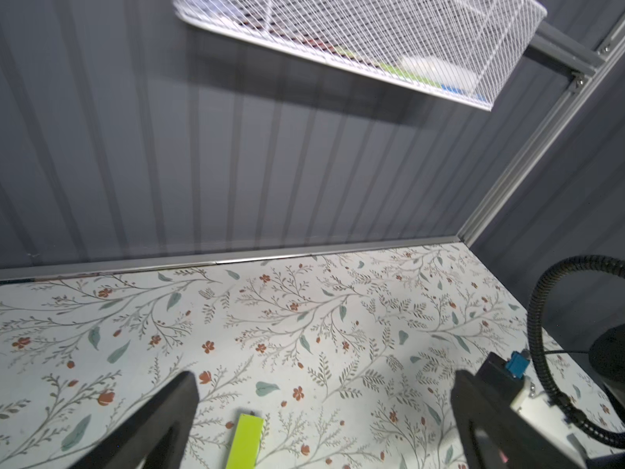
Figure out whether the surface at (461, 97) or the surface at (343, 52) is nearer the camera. The surface at (343, 52).
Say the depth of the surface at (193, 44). 0.314 m.
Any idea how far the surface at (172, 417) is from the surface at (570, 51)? 0.752 m.
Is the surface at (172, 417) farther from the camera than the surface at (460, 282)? No.
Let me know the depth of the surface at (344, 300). 0.503 m.
